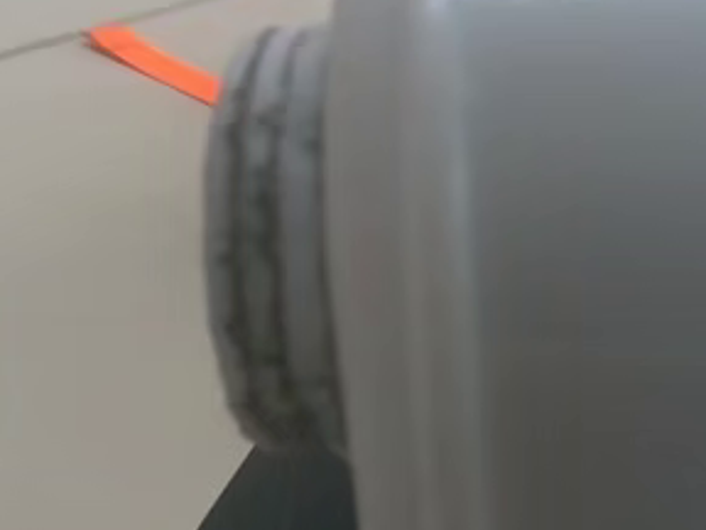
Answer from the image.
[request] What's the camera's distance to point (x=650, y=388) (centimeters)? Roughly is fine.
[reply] Approximately 5 centimeters.
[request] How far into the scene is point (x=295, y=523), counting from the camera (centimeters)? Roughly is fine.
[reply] About 7 centimeters.
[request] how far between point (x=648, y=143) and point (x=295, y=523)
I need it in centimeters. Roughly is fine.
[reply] Close to 3 centimeters.
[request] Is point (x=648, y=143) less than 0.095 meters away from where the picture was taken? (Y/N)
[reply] Y
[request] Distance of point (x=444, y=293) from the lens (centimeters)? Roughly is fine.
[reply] I'd say 5 centimeters.
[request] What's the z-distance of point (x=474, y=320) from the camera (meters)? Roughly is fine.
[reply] It's about 0.05 meters away.
